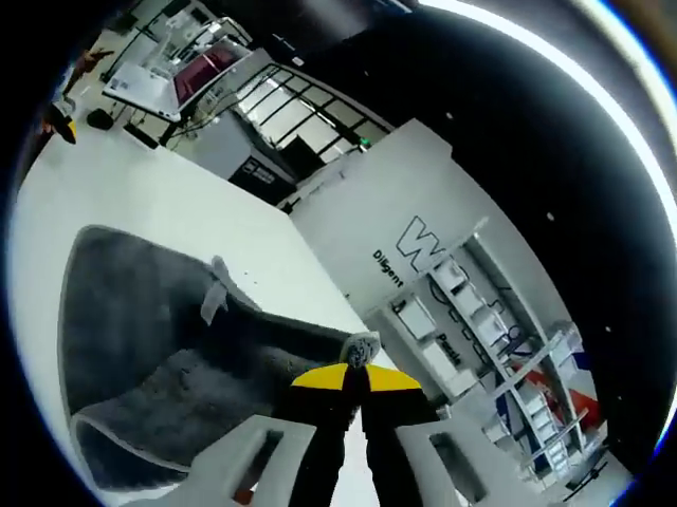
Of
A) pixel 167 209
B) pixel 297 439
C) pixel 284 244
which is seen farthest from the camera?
pixel 284 244

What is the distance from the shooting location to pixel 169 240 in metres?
0.332

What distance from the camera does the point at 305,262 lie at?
2.927 feet

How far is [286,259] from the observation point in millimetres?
756

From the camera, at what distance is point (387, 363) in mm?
804

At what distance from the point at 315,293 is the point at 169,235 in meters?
0.516

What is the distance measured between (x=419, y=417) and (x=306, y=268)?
0.810 m

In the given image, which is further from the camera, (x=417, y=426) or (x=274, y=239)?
(x=274, y=239)

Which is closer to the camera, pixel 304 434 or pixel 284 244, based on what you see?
pixel 304 434

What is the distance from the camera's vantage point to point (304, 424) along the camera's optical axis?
60 mm

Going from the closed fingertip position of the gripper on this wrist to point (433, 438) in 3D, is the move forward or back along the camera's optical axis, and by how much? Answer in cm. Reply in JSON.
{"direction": "back", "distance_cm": 7.8}

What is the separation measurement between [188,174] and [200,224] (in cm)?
24.7

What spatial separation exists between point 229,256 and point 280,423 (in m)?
0.504

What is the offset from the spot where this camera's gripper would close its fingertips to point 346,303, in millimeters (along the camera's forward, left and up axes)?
(819, 21, -123)

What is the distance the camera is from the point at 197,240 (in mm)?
412

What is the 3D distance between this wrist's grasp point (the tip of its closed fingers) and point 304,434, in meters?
0.079

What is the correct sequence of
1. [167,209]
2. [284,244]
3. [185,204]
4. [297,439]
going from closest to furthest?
[297,439] → [167,209] → [185,204] → [284,244]

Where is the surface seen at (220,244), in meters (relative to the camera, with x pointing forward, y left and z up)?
(0.480, 0.311, 0.043)

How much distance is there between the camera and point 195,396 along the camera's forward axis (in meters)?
0.187

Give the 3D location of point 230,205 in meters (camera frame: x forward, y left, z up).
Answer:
(0.662, 0.399, 0.191)

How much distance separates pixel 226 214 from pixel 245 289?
29.4cm

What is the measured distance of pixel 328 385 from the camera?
0.085 m

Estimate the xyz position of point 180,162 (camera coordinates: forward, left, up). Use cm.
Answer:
(52.7, 55.3, 32.9)

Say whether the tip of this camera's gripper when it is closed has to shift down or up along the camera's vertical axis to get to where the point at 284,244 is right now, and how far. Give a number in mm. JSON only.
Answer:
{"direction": "up", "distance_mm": 123}

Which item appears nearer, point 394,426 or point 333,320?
point 394,426

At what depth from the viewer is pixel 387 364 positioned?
79.8cm

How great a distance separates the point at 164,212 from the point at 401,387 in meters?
0.526
